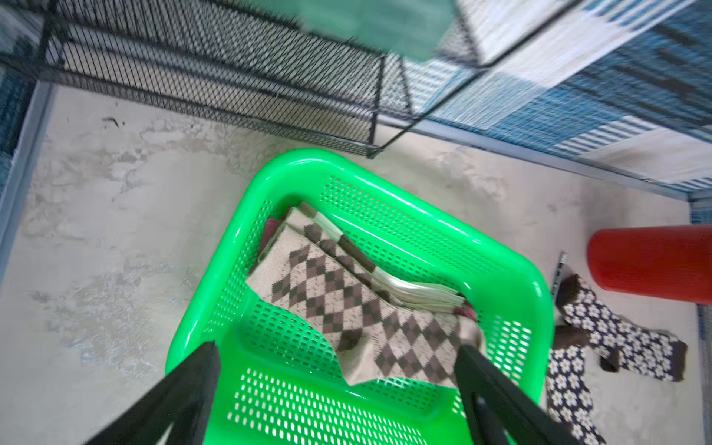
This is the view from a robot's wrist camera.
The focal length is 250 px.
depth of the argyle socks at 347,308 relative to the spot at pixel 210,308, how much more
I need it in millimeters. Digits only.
76

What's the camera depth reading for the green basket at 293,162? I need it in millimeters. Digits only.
237

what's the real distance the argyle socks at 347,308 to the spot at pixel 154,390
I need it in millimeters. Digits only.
232

